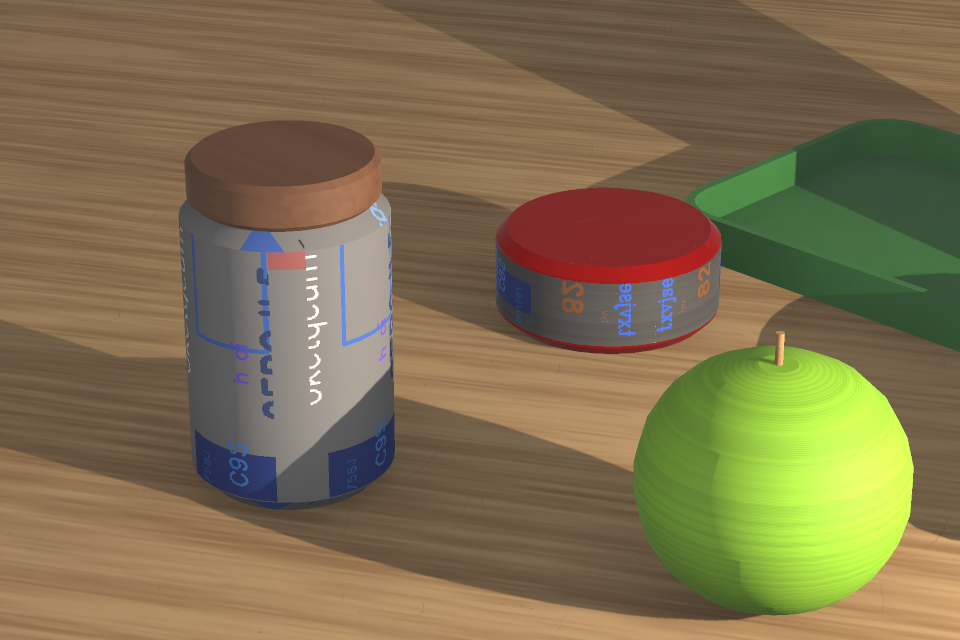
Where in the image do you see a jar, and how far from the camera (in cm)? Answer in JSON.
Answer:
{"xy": [288, 313], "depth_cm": 78.7}

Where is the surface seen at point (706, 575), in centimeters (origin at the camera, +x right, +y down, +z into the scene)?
(6.6, 7.5, 73.8)

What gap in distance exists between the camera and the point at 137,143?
1127 mm

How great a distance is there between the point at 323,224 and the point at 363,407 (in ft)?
0.220

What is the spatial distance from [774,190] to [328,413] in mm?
321

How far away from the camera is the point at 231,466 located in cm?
81.6

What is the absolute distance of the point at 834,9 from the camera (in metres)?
1.300

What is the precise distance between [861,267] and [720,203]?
0.321 ft

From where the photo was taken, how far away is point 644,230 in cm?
94.6

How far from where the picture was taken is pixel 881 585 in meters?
0.780

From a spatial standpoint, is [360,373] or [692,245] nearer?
[360,373]

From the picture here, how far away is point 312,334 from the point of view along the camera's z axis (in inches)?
31.19

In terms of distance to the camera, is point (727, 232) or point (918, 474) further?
point (727, 232)

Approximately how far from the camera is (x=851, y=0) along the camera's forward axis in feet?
4.311

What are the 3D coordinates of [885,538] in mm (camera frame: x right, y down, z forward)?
(119, 64, 738)

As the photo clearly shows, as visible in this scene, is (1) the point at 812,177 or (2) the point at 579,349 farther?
(1) the point at 812,177

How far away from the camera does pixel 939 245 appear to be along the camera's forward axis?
1.014 m
